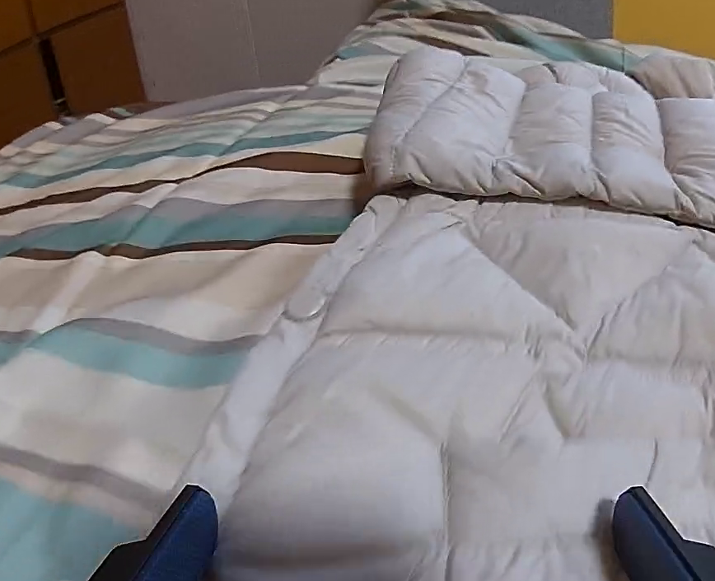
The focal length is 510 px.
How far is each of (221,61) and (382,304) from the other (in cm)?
150.3

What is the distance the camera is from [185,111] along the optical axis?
493mm

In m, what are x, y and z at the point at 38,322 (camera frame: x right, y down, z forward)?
(-0.182, 0.012, 0.250)

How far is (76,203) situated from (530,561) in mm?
407

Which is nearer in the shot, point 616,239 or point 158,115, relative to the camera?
point 616,239

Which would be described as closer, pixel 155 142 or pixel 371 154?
pixel 371 154

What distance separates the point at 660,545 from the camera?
0.078 metres

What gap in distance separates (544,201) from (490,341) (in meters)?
0.099

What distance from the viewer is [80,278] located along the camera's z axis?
0.907ft

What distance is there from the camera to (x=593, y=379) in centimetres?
13.9

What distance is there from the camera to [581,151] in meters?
0.229

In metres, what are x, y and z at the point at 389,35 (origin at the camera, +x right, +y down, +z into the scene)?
(0.038, -0.394, 0.716)

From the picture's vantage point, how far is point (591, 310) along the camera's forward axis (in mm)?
160

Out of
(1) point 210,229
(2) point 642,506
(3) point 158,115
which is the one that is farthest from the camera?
(3) point 158,115

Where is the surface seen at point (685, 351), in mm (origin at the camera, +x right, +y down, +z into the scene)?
(107, 17, 141)

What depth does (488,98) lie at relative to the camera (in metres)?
0.282

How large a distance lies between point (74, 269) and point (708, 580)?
336mm

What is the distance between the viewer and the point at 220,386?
0.187 m

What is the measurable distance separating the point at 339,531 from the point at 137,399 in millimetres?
119

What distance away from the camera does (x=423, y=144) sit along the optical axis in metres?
0.236

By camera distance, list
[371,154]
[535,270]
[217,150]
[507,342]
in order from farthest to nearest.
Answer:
[217,150] > [371,154] > [535,270] > [507,342]

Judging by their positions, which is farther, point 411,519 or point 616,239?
point 616,239

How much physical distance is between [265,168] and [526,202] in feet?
0.596
